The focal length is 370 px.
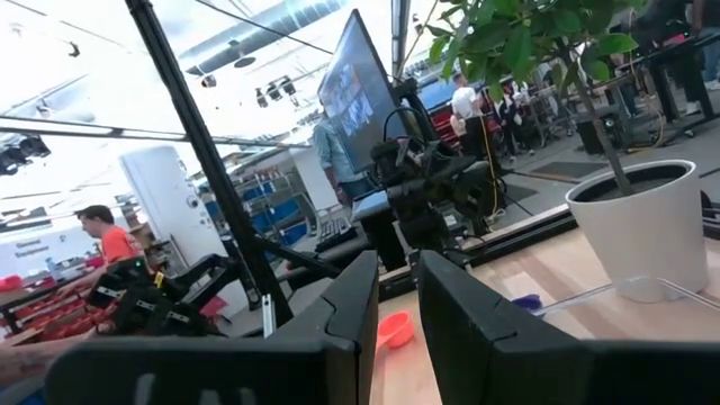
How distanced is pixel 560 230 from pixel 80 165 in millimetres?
5001

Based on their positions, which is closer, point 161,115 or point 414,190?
point 414,190

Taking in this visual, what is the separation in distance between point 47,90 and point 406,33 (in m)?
4.058

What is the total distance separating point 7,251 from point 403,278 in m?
4.493

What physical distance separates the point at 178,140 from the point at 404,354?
503.7cm

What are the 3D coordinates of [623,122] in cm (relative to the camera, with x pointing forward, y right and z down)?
(445.7, 318.1, -101.2)

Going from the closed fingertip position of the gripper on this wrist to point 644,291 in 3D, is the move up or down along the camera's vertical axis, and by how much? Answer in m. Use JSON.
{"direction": "down", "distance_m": 0.086}

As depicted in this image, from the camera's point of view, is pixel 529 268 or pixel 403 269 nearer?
pixel 529 268

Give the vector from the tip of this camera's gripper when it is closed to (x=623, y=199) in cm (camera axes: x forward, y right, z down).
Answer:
(29.6, 27.9, -2.4)

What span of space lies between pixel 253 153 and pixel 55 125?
2.177 m

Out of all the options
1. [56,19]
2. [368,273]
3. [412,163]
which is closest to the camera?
[368,273]

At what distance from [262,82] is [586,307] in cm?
548.0

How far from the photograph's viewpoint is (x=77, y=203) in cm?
404.5

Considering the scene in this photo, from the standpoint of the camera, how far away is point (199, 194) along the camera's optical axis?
473.0 centimetres

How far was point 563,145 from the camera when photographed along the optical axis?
17.373ft

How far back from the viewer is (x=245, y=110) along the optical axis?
5217mm

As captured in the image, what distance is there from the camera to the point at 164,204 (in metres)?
4.481

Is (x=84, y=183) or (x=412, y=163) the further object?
(x=84, y=183)

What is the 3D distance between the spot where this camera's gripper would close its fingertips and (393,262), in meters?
1.054

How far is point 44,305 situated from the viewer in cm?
268.9

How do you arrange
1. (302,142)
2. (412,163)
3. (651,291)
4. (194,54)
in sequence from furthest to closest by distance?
1. (302,142)
2. (194,54)
3. (412,163)
4. (651,291)

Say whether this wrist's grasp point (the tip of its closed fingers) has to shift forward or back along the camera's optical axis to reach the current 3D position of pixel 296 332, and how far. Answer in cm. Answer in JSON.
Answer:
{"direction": "back", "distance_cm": 4.8}

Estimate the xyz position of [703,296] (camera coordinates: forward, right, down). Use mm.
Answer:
(403, 376, 102)

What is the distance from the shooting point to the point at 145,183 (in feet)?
14.480

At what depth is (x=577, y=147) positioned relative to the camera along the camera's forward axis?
4.996 meters

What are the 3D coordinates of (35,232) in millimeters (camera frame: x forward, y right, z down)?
(3728, -3398, 288)

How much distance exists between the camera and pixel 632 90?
4.417 metres
